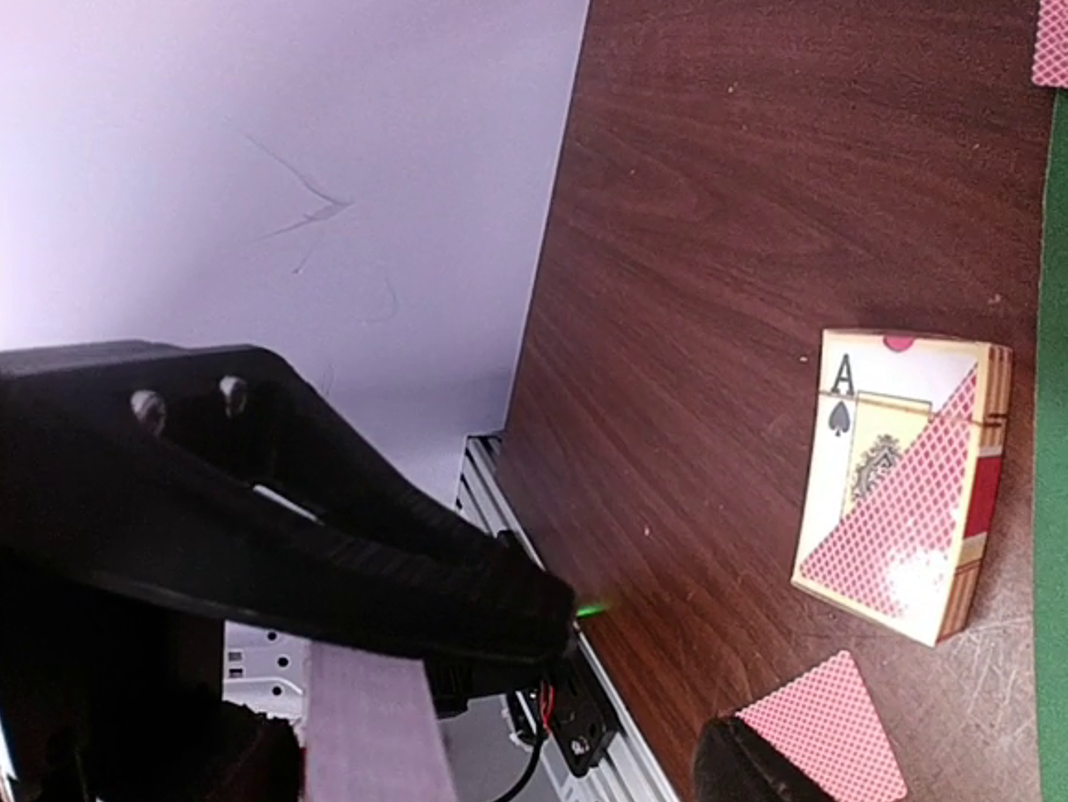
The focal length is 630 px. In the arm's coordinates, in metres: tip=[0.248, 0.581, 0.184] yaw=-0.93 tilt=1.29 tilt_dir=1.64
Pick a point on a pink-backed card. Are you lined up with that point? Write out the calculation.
Pink-backed card: at (377, 771)
Going straight down, the gripper lands at: (496, 759)
Offset right in the picture ≈ 0.039 m, after correcting for the viewing angle (in raw pixels, the point is left of the landing spot)
Offset up in the picture ≈ 0.017 m
Picture right, in the arm's axes = (cos(yaw), sin(yaw)) = (cos(-0.93), sin(-0.93)) = (0.598, -0.802)
Picture up, in the arm's axes = (-sin(yaw), cos(yaw)) = (0.802, 0.598)
Move = offset right × picture right + offset up × picture up = 0.039 × (0.598, -0.802) + 0.017 × (0.802, 0.598) = (0.037, -0.021) m
Target = tip + move = (0.248, 0.581) + (0.037, -0.021) = (0.285, 0.560) m
Length of the move = √(0.037² + (-0.021)²) = 0.043 m
Lined up (within 0.02 m)? 0.043 ≥ 0.02, so no
